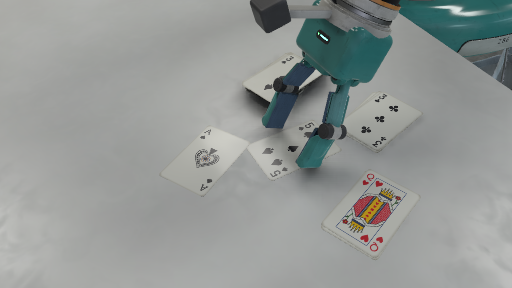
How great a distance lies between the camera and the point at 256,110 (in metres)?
0.533

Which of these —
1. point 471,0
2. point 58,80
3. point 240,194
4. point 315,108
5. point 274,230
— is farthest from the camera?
point 471,0

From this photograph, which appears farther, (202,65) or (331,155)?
(202,65)

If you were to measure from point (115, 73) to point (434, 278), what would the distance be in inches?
17.66

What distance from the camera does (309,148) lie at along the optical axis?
0.437 m

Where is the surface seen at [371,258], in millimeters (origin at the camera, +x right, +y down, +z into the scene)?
(100, 99, 390)

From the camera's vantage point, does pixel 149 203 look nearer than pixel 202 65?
Yes

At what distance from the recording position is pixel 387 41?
398 mm

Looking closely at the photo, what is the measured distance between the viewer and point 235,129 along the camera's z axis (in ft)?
1.677

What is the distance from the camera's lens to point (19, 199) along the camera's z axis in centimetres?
44.8

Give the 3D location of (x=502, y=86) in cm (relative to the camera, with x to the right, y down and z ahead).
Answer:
(30.2, -7.0, 55.2)

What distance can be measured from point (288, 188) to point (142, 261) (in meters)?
0.154

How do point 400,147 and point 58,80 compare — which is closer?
point 400,147

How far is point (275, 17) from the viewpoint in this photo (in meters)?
0.355

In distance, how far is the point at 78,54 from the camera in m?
0.629

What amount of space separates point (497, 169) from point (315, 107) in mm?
203

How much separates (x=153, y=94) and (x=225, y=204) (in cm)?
19.9

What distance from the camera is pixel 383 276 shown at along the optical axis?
0.378 m

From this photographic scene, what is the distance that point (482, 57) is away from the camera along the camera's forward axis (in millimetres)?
2172

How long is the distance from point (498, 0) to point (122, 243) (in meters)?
0.741

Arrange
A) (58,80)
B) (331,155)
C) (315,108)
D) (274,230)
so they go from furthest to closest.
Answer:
(58,80) > (315,108) > (331,155) > (274,230)

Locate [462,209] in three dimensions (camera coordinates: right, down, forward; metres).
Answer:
(0.194, 0.062, 0.424)

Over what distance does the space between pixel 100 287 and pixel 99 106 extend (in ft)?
0.800
